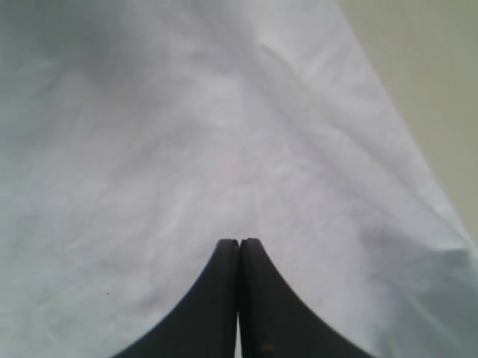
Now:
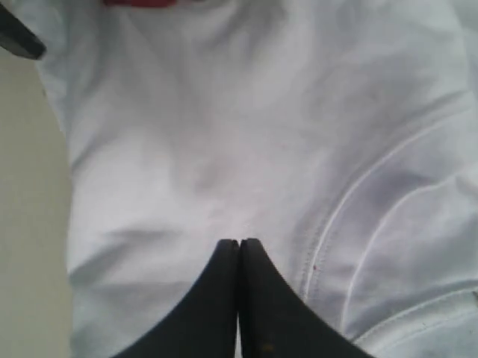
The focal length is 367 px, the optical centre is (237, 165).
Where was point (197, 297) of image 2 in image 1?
on the gripper
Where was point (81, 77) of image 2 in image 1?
out of view
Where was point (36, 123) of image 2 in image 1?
out of view
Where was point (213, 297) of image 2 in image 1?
on the gripper
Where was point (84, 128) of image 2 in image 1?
out of view
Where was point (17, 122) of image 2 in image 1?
out of view
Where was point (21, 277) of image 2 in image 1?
out of view
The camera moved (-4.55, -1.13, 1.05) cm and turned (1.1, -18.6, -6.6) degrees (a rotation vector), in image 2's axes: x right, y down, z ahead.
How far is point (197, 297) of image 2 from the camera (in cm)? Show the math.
In image 1: it moves with the camera, so can't triangulate
Depth by eye: about 8.2 cm
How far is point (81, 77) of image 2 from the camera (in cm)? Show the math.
In image 1: out of view, so can't triangulate
Depth by eye: about 20.2 cm
